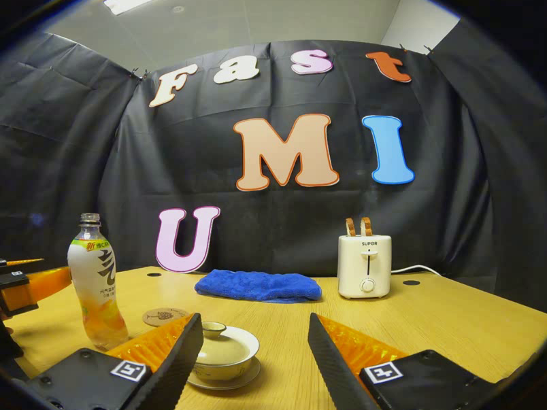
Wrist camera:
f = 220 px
Query: Compute the depth of point (x=385, y=362) in camera coordinates. (Unit: metres)
Result: 0.065
Query: What is the direct line distance between point (x=382, y=189) and point (x=237, y=249) (metres)?
Result: 0.607
Query: Distance between point (x=134, y=108) and point (x=290, y=295) please
(Unit: metres)
Result: 1.401
Query: Estimate depth: point (x=347, y=188). (Unit: metres)
Result: 0.748
Query: Estimate depth: point (x=290, y=295). (Unit: metres)
Result: 0.476
Query: Along the optical axis, what's the offset from point (x=224, y=326) to point (x=382, y=189) (metres)?
Result: 0.524
Query: what depth is point (x=134, y=108) at
(Unit: metres)
Result: 1.008
